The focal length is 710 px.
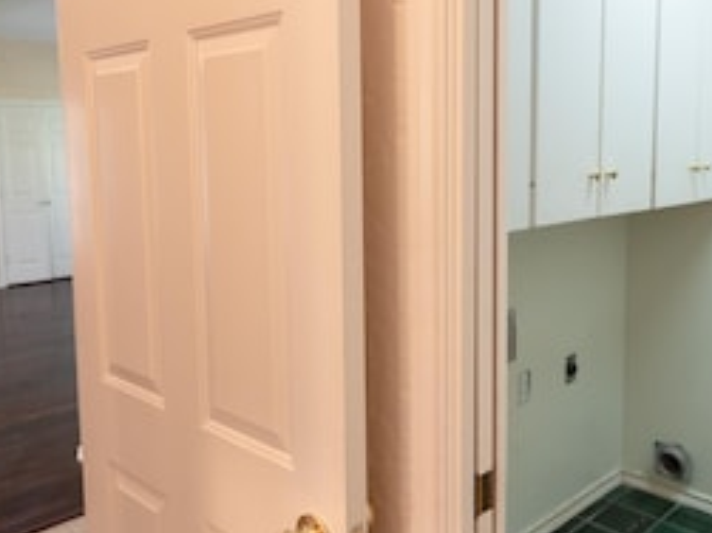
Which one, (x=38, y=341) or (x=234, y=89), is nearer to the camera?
(x=234, y=89)

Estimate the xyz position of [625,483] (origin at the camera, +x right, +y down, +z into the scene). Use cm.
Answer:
(112, 89, 300)

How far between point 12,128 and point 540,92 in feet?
22.9

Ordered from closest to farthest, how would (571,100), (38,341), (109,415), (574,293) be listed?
(109,415)
(571,100)
(574,293)
(38,341)

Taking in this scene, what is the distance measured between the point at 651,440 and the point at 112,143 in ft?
8.19

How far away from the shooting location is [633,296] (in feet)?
9.39

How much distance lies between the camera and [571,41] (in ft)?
6.03

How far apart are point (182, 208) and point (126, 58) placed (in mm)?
306

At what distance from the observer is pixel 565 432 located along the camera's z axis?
2.71 meters

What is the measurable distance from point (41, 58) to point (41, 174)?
4.06ft

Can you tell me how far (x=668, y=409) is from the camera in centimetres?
284

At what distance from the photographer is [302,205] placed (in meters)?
0.92

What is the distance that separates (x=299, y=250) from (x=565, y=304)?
6.21 ft

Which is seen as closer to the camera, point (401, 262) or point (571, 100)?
point (401, 262)

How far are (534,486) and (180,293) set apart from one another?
74.3 inches

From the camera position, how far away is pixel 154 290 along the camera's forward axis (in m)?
1.22

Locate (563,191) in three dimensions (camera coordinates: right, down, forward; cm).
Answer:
(56, -21, 189)

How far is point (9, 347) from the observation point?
213 inches

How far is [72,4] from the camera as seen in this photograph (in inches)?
52.5

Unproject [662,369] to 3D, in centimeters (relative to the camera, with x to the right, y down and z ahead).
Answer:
(122, 40, 283)

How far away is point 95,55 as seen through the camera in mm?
1281

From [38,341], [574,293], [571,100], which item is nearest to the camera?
[571,100]

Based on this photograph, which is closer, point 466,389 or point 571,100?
point 466,389
